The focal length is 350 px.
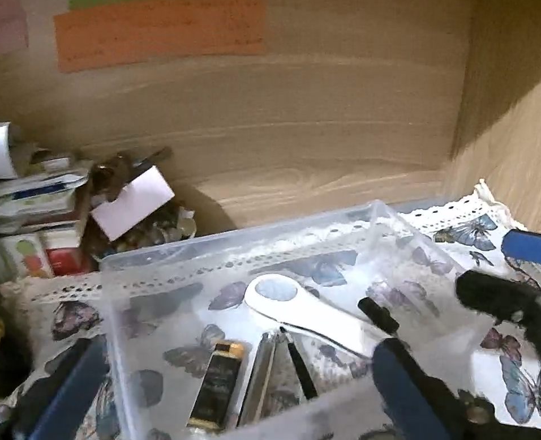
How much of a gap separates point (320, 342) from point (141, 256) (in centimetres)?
15.7

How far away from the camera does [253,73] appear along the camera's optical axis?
343 millimetres

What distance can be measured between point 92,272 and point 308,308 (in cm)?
18.2

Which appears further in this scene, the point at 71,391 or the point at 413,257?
the point at 413,257

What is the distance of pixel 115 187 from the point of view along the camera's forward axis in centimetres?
26.9

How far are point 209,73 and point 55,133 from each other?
168mm

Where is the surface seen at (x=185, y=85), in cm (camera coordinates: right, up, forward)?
(-8.2, 13.6, 32.5)

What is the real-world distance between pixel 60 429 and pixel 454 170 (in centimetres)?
57.0

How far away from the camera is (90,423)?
0.613ft

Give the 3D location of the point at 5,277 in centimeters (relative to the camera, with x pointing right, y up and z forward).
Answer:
(-21.2, -4.3, 21.8)

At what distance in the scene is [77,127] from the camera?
0.986 feet

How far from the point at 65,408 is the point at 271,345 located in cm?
19.4

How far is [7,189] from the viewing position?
0.689 ft

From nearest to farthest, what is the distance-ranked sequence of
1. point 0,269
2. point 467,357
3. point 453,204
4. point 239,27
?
point 0,269 → point 467,357 → point 239,27 → point 453,204

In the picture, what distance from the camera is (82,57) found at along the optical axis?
268mm

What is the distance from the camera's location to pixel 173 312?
0.943 ft

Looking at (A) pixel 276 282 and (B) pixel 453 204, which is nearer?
(A) pixel 276 282

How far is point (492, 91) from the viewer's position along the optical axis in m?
0.39

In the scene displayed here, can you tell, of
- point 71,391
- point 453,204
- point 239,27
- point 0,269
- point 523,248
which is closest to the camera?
point 71,391

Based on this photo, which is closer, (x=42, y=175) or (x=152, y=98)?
(x=42, y=175)

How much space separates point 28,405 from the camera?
0.200 feet

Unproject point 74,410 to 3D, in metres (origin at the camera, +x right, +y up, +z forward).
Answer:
(-0.052, -0.051, 0.072)

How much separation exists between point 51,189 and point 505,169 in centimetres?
52.5
